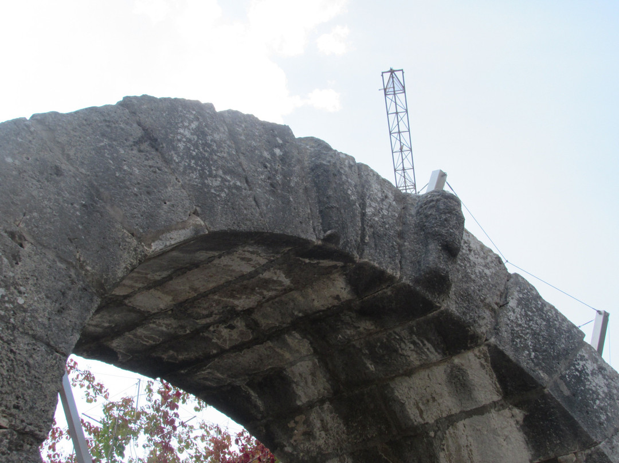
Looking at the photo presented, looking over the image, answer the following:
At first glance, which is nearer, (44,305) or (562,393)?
(44,305)

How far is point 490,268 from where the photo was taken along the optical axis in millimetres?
2916

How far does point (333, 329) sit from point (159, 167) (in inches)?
47.4

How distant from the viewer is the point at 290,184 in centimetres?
239

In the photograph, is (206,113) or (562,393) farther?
(562,393)

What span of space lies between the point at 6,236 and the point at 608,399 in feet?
8.68

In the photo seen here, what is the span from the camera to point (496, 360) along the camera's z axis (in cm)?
268

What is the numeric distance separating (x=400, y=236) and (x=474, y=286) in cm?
44

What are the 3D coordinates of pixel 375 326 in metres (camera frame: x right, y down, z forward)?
(0.30, 0.44, 2.72)

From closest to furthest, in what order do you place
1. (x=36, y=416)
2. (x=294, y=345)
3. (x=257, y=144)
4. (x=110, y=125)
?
(x=36, y=416) → (x=110, y=125) → (x=257, y=144) → (x=294, y=345)

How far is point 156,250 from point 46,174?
1.30 ft

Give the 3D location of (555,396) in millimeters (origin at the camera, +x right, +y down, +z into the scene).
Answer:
(1095, 735, 2633)

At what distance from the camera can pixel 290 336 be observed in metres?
2.83

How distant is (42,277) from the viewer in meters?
1.60

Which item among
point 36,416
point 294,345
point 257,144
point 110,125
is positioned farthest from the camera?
point 294,345

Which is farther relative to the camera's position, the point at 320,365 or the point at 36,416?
the point at 320,365

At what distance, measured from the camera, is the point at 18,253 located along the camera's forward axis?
1.57 metres

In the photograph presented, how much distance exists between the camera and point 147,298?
2.42 m

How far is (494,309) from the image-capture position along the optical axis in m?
2.78

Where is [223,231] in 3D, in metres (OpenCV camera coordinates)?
(-0.30, 0.00, 2.05)

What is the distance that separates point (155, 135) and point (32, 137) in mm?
417

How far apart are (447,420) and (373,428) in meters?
0.37

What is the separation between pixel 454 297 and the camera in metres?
2.66
